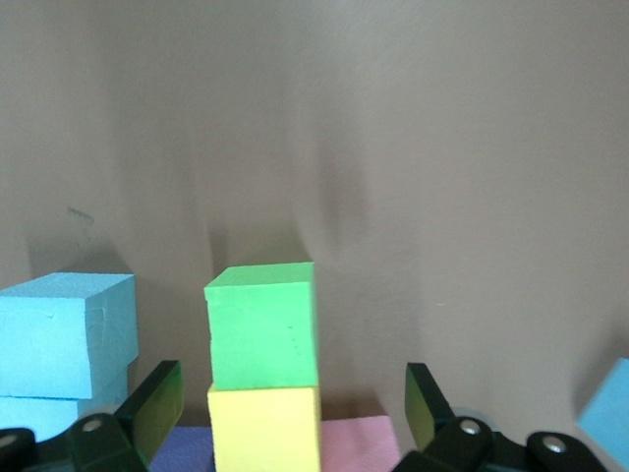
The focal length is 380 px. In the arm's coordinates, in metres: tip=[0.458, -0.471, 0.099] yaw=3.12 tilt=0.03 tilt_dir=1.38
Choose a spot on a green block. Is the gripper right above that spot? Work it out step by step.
Green block: pixel (260, 305)
Going straight down, the gripper lands at: (299, 341)
Gap right in the image ≈ -0.020 m
Gap up in the image ≈ 0.022 m
Image right, in the arm's axes = (cos(yaw), sin(yaw)) = (cos(3.12), sin(3.12)) = (-1.000, 0.022)
Image up, in the arm's axes = (-sin(yaw), cos(yaw)) = (-0.022, -1.000)
Move = gap right × image right + gap up × image up = -0.020 × (-1.000, 0.022) + 0.022 × (-0.022, -1.000) = (0.020, -0.022) m
Target = tip + move = (0.458, -0.471) + (0.020, -0.022) = (0.478, -0.493) m
Length of the move = √(0.020² + (-0.022)²) = 0.030 m
Lined up (within 0.02 m)? 0.030 ≥ 0.02, so no
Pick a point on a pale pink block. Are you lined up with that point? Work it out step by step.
Pale pink block: pixel (359, 444)
Going straight down, the gripper lands at: (299, 341)
Gap right in the image ≈ 0.039 m
Gap up in the image ≈ -0.105 m
Image right, in the arm's axes = (cos(yaw), sin(yaw)) = (cos(3.12), sin(3.12)) = (-1.000, 0.022)
Image up, in the arm's axes = (-sin(yaw), cos(yaw)) = (-0.022, -1.000)
Move = gap right × image right + gap up × image up = 0.039 × (-1.000, 0.022) + (-0.105) × (-0.022, -1.000) = (-0.037, 0.106) m
Target = tip + move = (0.458, -0.471) + (-0.037, 0.106) = (0.421, -0.365) m
Length of the move = √((-0.037)² + 0.106²) = 0.112 m
Lined up (within 0.02 m)? 0.112 ≥ 0.02, so no
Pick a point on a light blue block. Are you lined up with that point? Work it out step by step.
Light blue block: pixel (69, 324)
Going straight down, the gripper lands at: (299, 341)
Gap right in the image ≈ -0.130 m
Gap up in the image ≈ 0.010 m
Image right, in the arm's axes = (cos(yaw), sin(yaw)) = (cos(3.12), sin(3.12)) = (-1.000, 0.022)
Image up, in the arm's axes = (-sin(yaw), cos(yaw)) = (-0.022, -1.000)
Move = gap right × image right + gap up × image up = -0.130 × (-1.000, 0.022) + 0.010 × (-0.022, -1.000) = (0.130, -0.013) m
Target = tip + move = (0.458, -0.471) + (0.130, -0.013) = (0.588, -0.484) m
Length of the move = √(0.130² + (-0.013)²) = 0.131 m
Lined up (within 0.02 m)? 0.131 ≥ 0.02, so no
